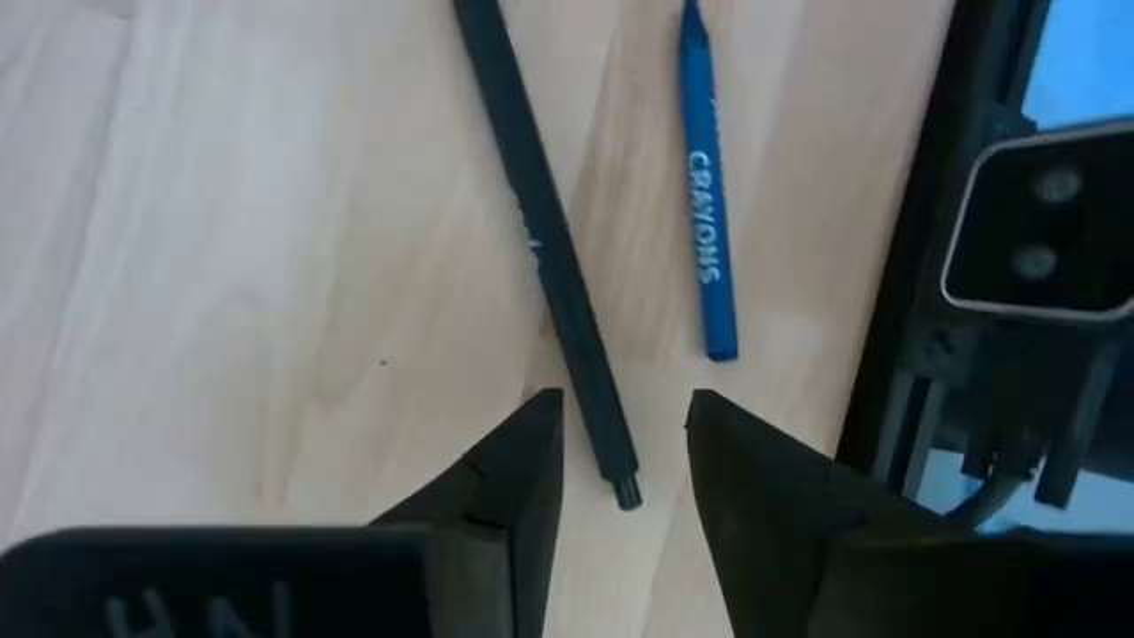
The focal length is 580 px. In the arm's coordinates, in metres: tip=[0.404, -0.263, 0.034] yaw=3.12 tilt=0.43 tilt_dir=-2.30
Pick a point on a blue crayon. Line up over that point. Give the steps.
Blue crayon: pixel (706, 195)
Going straight down, the gripper lands at: (581, 402)
Offset right in the picture: about 0.030 m
Offset up in the picture: about 0.050 m
Picture right, in the arm's axes = (cos(yaw), sin(yaw)) = (cos(3.12), sin(3.12)) = (-1.000, 0.022)
Picture up, in the arm's axes = (-sin(yaw), cos(yaw)) = (-0.022, -1.000)
Move = offset right * picture right + offset up * picture up = 0.030 * (-1.000, 0.022) + 0.050 * (-0.022, -1.000) = (-0.031, -0.049) m
Target = tip + move = (0.404, -0.263) + (-0.031, -0.049) = (0.373, -0.312) m
Distance to move = sqrt((-0.031)^2 + (-0.049)^2) = 0.058 m
Lined up before the move (within 0.02 m)? 0.058 >= 0.02, so no
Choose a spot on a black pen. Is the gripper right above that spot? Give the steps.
Black pen: pixel (550, 248)
Going straight down, the gripper lands at: (581, 402)
Offset right in the picture: about -0.008 m
Offset up in the picture: about 0.036 m
Picture right, in the arm's axes = (cos(yaw), sin(yaw)) = (cos(3.12), sin(3.12)) = (-1.000, 0.022)
Picture up, in the arm's axes = (-sin(yaw), cos(yaw)) = (-0.022, -1.000)
Move = offset right * picture right + offset up * picture up = -0.008 * (-1.000, 0.022) + 0.036 * (-0.022, -1.000) = (0.007, -0.036) m
Target = tip + move = (0.404, -0.263) + (0.007, -0.036) = (0.411, -0.299) m
Distance to move = sqrt(0.007^2 + (-0.036)^2) = 0.037 m
Lined up (within 0.02 m)? 0.037 >= 0.02, so no
